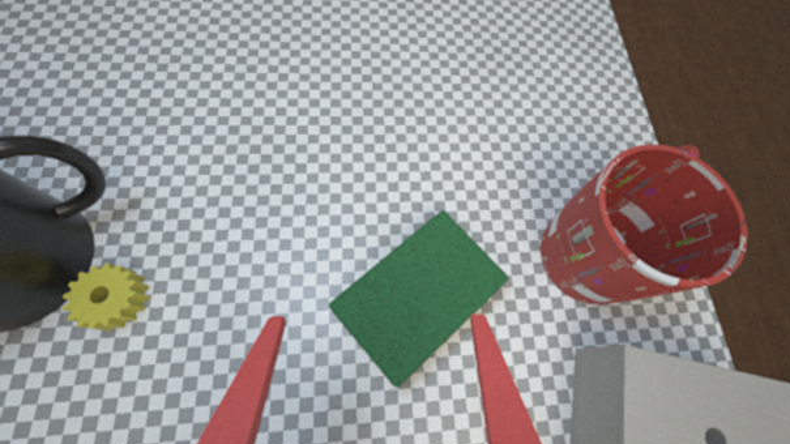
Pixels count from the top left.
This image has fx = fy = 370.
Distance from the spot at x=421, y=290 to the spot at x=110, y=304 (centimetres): 18.2 cm
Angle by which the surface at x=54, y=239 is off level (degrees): 90 deg
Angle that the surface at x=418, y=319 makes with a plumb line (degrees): 90 deg
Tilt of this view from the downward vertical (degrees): 21 deg
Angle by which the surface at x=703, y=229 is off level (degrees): 89 deg
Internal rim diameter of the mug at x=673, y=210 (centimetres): 7.4 cm
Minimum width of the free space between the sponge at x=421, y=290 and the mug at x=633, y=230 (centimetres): 3.6 cm
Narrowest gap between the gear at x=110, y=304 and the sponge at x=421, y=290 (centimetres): 11.5 cm
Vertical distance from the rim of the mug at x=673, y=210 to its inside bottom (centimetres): 8.3 cm
